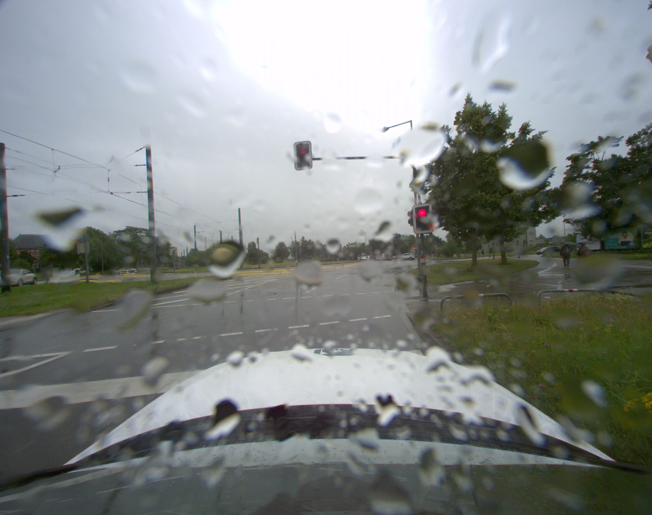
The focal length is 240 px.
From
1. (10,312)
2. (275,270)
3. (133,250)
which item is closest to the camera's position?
(10,312)

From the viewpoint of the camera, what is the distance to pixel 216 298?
357 inches

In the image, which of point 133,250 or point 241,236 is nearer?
point 241,236

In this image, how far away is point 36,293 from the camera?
14396mm

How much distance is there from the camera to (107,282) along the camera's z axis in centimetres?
1933

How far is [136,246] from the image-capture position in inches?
2857

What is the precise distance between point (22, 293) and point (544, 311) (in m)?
24.7

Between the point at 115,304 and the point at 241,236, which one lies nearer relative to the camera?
the point at 115,304

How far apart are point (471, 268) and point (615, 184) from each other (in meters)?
31.9

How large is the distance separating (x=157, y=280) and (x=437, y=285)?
15.8 metres

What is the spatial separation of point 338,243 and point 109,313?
38.8 metres

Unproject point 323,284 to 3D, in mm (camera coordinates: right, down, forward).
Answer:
(-362, 1511, 13072)

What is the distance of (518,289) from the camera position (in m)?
8.53

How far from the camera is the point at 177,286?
12181mm

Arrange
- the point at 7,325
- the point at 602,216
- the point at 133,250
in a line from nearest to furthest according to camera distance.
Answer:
the point at 7,325 → the point at 602,216 → the point at 133,250

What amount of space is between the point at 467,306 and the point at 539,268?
16495 millimetres

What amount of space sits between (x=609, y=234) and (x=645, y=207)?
6907mm

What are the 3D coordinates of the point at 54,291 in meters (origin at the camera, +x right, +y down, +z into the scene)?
(-17.15, 2.14, 15.17)

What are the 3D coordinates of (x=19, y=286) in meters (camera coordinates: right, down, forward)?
(-22.57, 2.18, 17.70)

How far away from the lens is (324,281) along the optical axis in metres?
14.5

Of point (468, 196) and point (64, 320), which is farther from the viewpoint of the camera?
point (468, 196)

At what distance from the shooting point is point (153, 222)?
14646 millimetres

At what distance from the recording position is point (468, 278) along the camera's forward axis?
12584 millimetres
